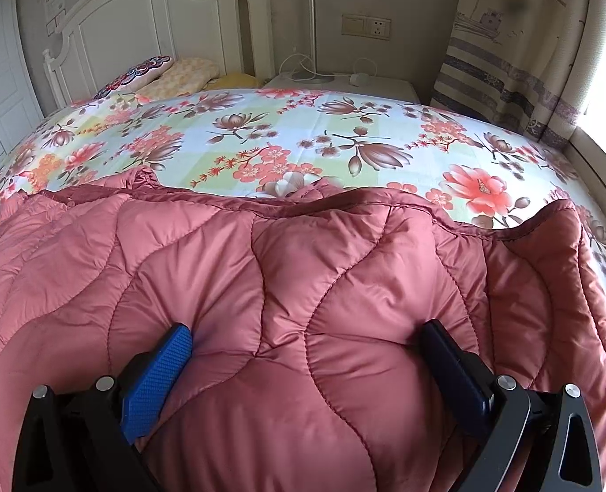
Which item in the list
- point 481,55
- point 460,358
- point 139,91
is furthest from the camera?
point 139,91

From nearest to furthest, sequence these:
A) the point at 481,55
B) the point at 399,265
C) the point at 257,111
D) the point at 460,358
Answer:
the point at 460,358 < the point at 399,265 < the point at 257,111 < the point at 481,55

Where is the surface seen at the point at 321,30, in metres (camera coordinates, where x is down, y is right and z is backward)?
(-0.822, 0.068, -0.793)

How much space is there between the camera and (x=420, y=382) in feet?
0.300

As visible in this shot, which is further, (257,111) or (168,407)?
(257,111)

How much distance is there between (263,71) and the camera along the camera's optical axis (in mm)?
932

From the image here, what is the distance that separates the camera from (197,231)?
0.142 metres

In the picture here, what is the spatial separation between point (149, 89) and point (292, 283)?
3.264ft

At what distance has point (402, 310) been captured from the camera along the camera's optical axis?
11.0 centimetres

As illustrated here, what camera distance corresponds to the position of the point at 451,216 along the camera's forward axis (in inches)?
8.32

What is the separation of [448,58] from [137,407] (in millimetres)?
939

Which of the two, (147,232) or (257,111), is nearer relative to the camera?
(147,232)

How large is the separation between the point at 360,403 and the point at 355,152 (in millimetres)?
239

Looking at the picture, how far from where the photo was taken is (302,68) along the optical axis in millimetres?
918

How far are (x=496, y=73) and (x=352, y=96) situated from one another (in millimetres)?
515

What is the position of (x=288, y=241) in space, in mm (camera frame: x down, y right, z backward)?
(-2, -7, -128)

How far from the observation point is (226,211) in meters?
0.153

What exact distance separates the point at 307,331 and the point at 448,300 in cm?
7.1

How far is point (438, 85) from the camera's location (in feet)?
2.154

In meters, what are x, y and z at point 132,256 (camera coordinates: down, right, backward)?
(0.006, -0.096, -0.131)

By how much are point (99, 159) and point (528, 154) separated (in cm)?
64.7

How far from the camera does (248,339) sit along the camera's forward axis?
0.106m

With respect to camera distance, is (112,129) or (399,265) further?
(112,129)
